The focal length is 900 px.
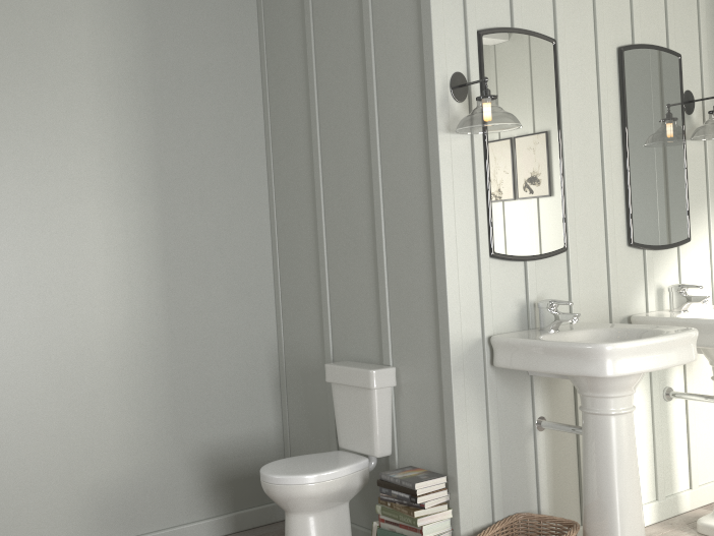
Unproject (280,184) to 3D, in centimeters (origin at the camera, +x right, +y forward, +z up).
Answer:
(-35, 408, 38)

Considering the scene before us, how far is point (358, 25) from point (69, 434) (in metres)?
2.00

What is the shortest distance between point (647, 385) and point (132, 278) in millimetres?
2233

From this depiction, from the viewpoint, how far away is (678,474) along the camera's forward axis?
403 centimetres

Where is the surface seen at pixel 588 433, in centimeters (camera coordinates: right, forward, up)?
(81, 321, -58)

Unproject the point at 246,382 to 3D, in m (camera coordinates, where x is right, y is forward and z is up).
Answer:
(-0.50, 4.07, -0.52)

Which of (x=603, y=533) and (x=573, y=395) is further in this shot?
(x=573, y=395)

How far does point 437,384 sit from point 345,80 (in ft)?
4.19

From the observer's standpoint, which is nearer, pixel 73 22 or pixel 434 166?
pixel 434 166

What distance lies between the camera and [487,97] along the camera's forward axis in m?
3.13

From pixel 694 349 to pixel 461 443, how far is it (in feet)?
2.85

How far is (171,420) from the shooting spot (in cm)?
384

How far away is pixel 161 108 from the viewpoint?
3.83 metres

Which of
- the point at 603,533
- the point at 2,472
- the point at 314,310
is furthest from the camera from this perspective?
the point at 314,310

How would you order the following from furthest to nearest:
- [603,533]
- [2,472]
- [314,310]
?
[314,310], [2,472], [603,533]

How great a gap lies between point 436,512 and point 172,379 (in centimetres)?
131

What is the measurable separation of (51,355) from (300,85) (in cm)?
154

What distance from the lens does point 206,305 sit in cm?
395

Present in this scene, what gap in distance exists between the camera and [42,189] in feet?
11.5

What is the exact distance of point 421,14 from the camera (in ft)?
10.6

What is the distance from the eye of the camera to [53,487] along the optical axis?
11.6ft

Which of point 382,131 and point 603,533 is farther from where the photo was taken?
point 382,131

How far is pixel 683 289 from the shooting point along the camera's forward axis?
387cm
